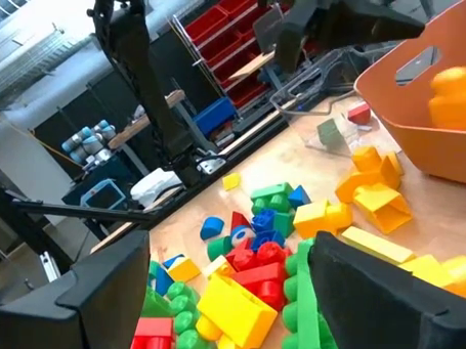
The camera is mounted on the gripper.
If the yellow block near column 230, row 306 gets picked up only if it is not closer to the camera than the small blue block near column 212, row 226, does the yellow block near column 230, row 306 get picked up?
no
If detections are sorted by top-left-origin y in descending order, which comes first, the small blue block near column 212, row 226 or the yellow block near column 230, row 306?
the yellow block
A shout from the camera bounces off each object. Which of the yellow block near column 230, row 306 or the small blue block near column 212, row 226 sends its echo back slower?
the small blue block
